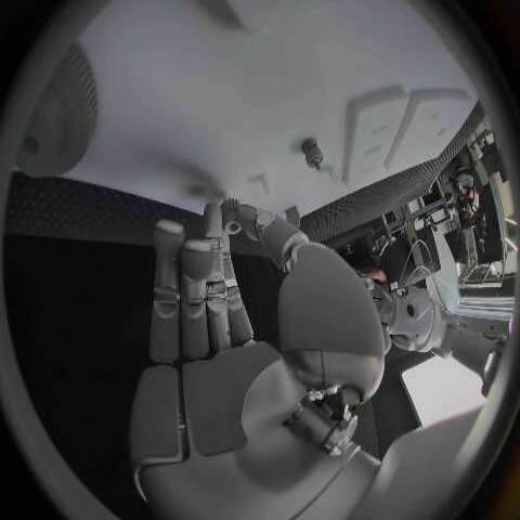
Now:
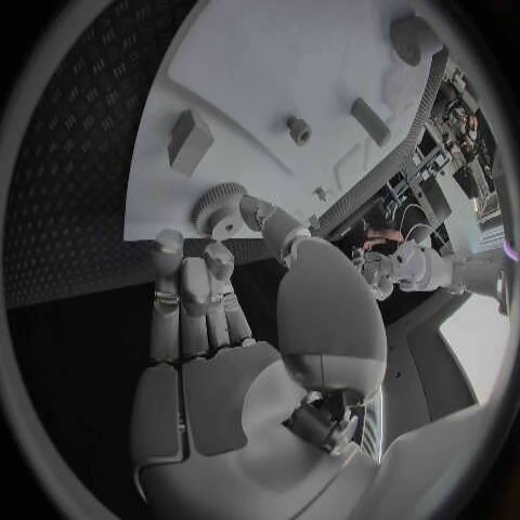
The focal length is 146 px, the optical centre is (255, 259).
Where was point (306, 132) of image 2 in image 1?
moved
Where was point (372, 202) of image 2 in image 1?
[362, 229]
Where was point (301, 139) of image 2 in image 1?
moved
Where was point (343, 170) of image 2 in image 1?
[364, 127]
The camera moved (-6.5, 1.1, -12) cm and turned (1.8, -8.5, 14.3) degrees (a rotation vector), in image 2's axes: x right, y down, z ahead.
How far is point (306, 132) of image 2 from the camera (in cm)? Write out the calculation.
In image 1: it moved, so can't triangulate
Estimated depth: about 7.7 cm
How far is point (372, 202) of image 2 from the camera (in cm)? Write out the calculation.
In image 1: (362, 229)
Lens distortion: too large to triangulate
Estimated depth: about 105.9 cm
